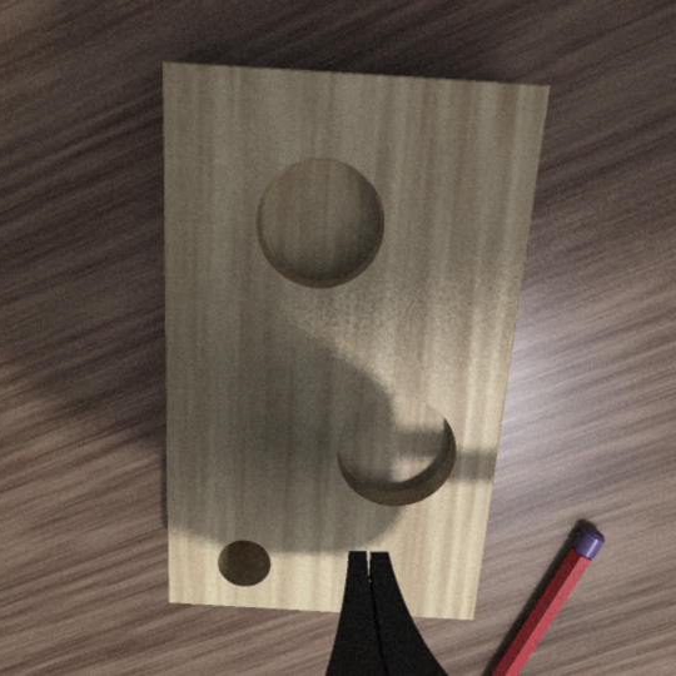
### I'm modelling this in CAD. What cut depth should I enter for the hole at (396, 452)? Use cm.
0.8 cm

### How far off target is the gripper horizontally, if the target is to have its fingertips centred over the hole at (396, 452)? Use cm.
2.0 cm

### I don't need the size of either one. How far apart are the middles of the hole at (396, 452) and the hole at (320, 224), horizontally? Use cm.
6.6 cm

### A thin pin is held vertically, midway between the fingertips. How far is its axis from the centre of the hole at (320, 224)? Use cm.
8.1 cm

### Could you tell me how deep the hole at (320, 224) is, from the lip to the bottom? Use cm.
1.3 cm

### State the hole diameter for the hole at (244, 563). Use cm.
1.6 cm

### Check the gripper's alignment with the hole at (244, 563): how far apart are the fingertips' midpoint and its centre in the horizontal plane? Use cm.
3.9 cm

